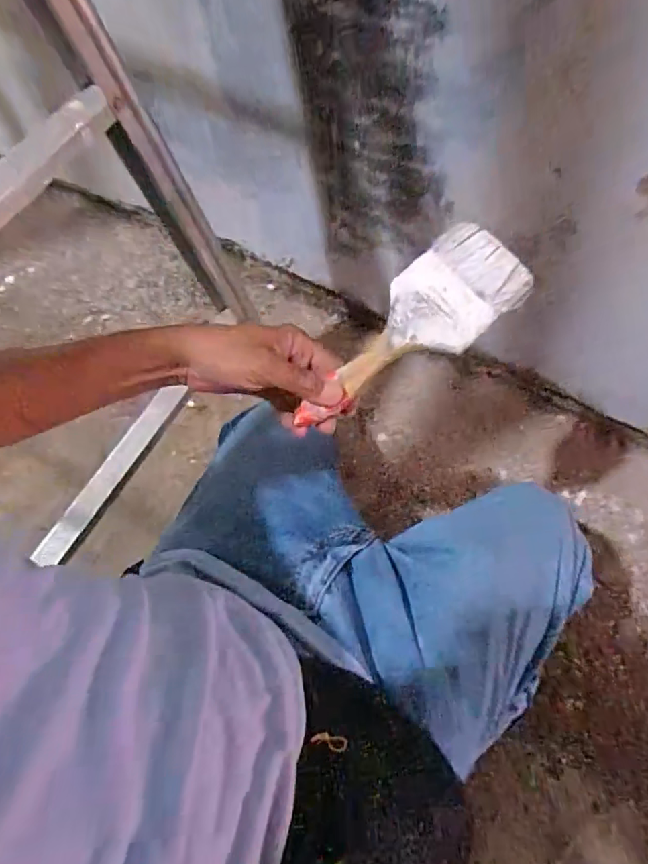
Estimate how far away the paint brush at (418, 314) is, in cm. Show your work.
Edge pixels: (294, 425), (510, 251)
Actual size across the view ~ 20.7 cm
Apparent size = sqrt((510 - 294)**2 + (425 - 251)**2) = 277 px
Focal length ~ 510 px
Depth = focal length * actual size / apparent size = 510 * 20.7 / 277 = 38.1 cm
